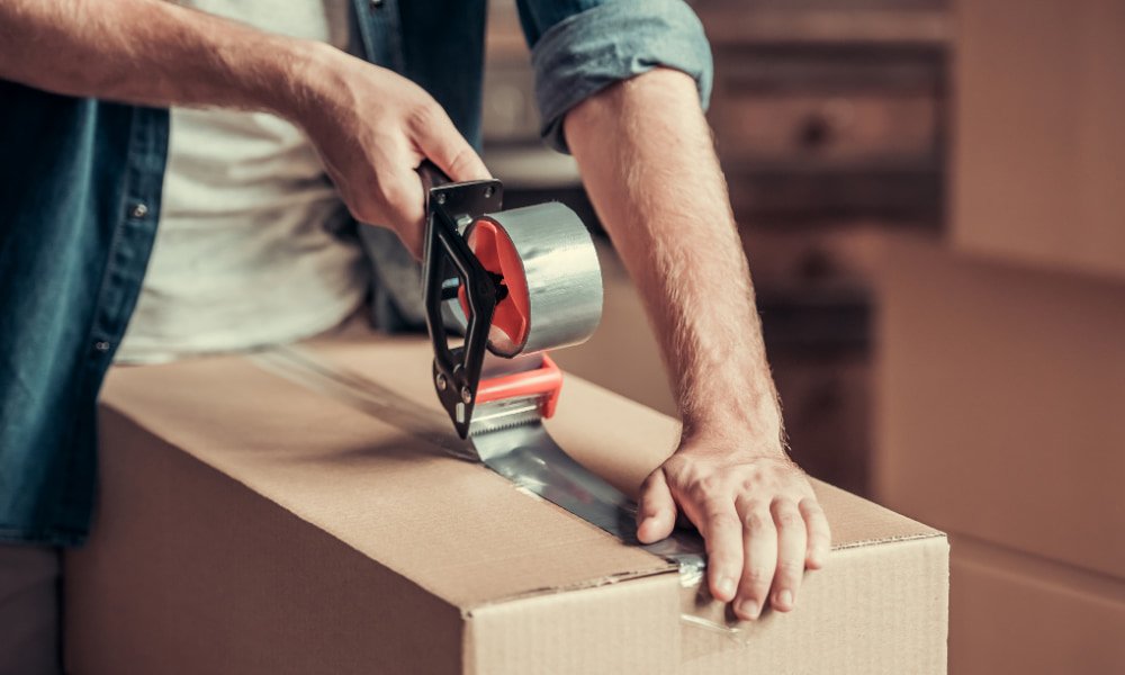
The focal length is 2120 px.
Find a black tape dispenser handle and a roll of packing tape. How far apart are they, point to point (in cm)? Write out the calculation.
Black tape dispenser handle: pixel (471, 281), depth ~ 137.0 cm
Roll of packing tape: pixel (539, 277), depth ~ 135.0 cm
Offset in the image plane ~ 4.4 cm
Depth offset = 137.0 - 135.0 = 2.0 cm
Total distance = sqrt(offset in the image plane**2 + depth offset**2) = sqrt(4.4**2 + 2.0**2) = 4.8 cm
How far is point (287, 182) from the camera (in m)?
1.765
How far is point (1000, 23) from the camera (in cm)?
195.0
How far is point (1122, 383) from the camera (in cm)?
183.6
